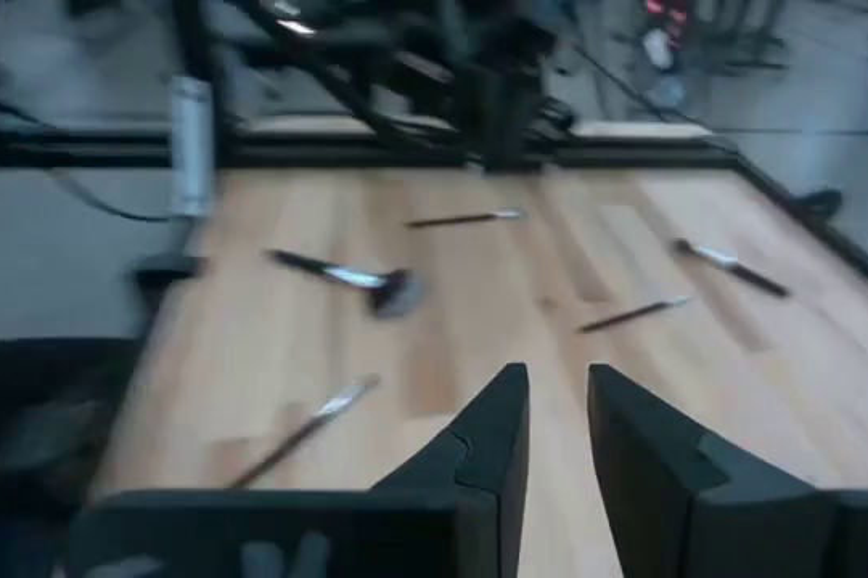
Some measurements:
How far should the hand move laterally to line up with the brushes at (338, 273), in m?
About 0.173 meters left.
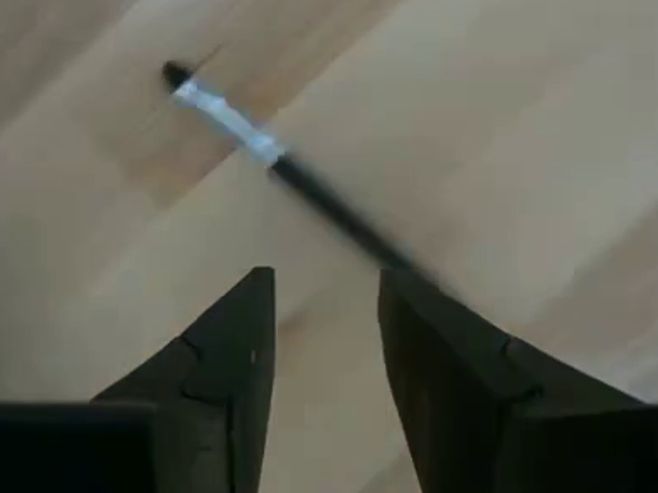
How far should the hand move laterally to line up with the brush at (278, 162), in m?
About 0.011 meters left.
